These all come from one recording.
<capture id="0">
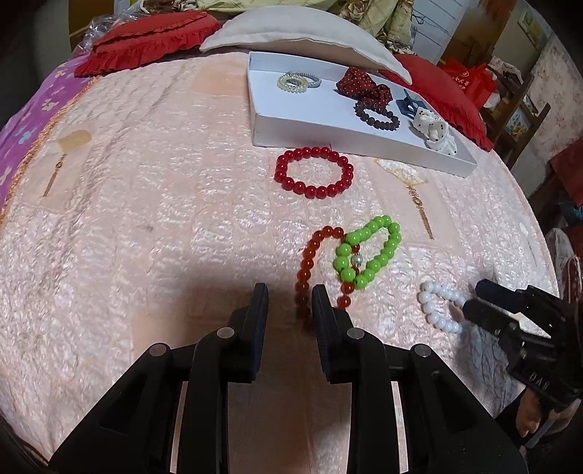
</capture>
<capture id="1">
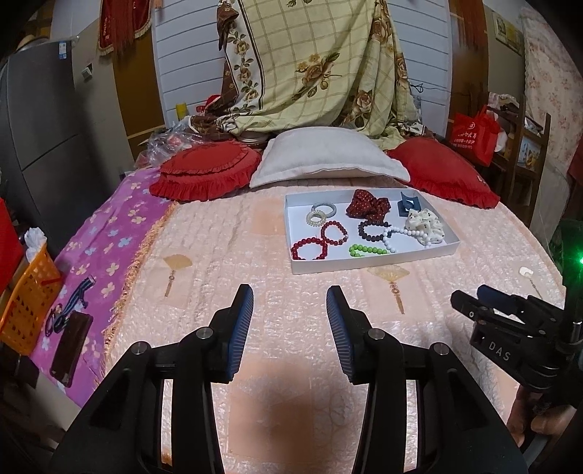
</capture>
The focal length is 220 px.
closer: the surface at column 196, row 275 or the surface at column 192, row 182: The surface at column 196, row 275.
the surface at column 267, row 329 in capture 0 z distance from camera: 4.6 in.
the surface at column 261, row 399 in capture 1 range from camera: 8.4 in.
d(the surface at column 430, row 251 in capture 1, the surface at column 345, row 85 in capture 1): 32.1 in.
